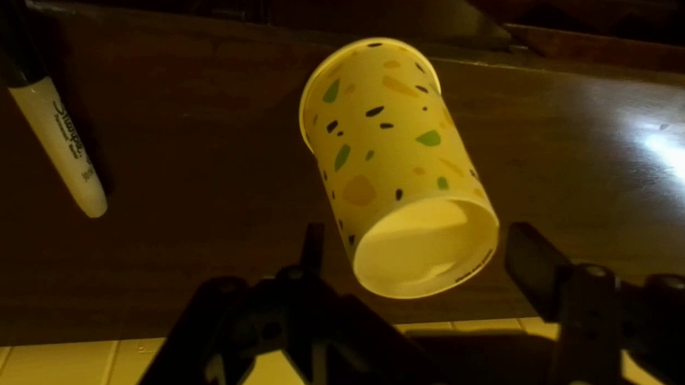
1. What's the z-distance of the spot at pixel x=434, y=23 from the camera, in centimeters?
about 28.1 cm
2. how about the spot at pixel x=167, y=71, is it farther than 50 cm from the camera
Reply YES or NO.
NO
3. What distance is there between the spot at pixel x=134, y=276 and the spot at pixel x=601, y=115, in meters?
about 0.345 m
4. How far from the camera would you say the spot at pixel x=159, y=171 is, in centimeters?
about 24.4 cm
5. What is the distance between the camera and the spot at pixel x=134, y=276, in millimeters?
about 297 mm
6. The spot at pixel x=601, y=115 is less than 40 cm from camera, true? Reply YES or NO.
YES
